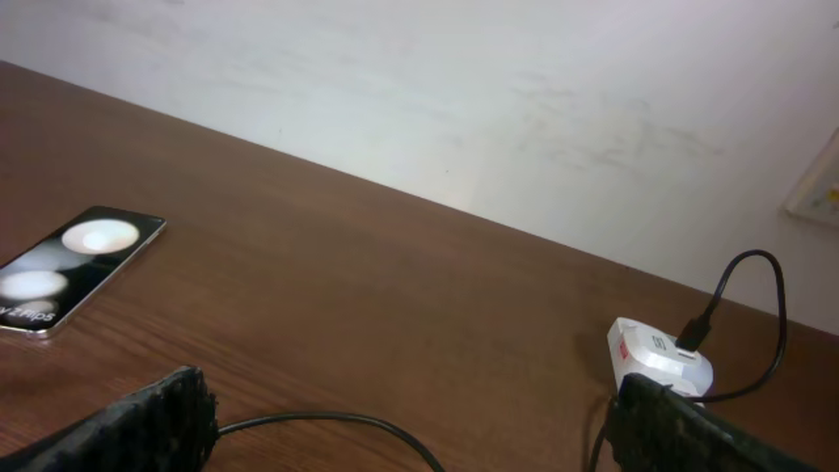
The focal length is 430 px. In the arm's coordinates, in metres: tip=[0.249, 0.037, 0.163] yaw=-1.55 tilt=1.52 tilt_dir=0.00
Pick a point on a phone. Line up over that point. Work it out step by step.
Phone: pixel (54, 275)
Going straight down, the gripper lands: below the picture
Offset right in the picture ≈ -0.249 m
Offset up in the picture ≈ 0.204 m
Picture right, in the arm's axes = (cos(yaw), sin(yaw)) = (cos(-1.55), sin(-1.55)) = (0.021, -1.000)
Picture up, in the arm's axes = (-sin(yaw), cos(yaw)) = (1.000, 0.021)
Move = offset right × picture right + offset up × picture up = -0.249 × (0.021, -1.000) + 0.204 × (1.000, 0.021) = (0.199, 0.253) m
Goal = tip + move = (0.249, 0.037) + (0.199, 0.253) = (0.448, 0.290) m
Length of the move = √(0.199² + 0.253²) = 0.322 m
Lined up before moving (within 0.02 m)? 0.322 ≥ 0.02, so no
